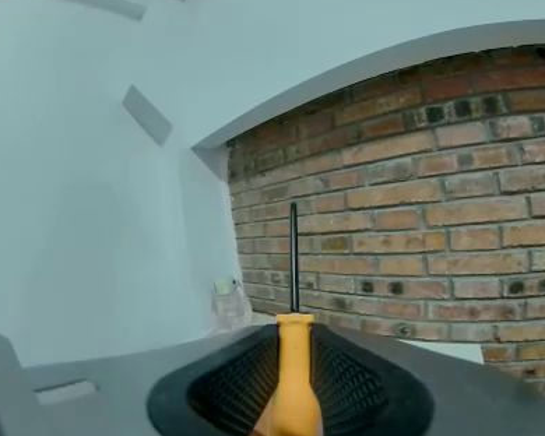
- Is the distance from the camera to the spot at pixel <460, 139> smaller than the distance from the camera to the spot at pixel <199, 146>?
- yes
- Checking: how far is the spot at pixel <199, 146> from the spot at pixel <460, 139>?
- 0.790m
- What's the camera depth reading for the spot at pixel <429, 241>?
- 0.404m
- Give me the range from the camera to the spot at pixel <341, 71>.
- 0.386m
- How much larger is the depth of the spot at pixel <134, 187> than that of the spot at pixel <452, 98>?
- 0.345m
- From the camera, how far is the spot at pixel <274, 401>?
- 0.091m
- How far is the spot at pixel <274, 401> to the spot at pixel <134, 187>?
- 0.793m
